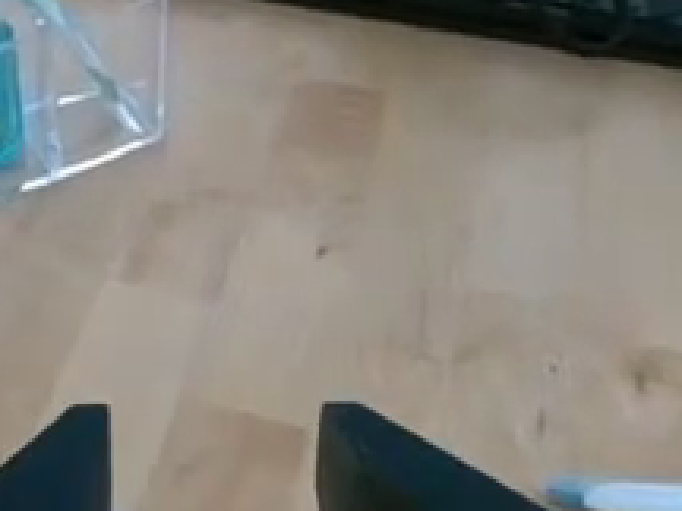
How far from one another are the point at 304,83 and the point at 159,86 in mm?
76

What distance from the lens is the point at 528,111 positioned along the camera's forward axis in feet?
1.756

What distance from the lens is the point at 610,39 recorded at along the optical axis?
0.568 metres

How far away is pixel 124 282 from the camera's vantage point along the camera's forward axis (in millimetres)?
413

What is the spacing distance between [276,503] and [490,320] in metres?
0.125

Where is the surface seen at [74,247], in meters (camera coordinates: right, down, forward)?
(-0.114, -0.003, 0.424)

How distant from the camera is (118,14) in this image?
0.517 m

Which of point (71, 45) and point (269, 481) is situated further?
point (71, 45)

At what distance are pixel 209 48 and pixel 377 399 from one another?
0.782 ft

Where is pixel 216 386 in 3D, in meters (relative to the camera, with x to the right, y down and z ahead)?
(-0.047, 0.049, 0.382)

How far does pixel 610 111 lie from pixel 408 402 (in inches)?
8.79

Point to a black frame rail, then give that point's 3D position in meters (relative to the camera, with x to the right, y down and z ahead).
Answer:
[636,33], at (0.145, -0.114, 0.567)

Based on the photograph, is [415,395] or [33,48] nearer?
[415,395]

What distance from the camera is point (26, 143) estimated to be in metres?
0.442

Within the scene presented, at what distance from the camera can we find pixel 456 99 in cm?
53.5

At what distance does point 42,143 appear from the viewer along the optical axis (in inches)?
17.69

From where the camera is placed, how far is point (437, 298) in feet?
1.419

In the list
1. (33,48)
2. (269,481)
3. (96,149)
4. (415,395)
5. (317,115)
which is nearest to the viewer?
(269,481)
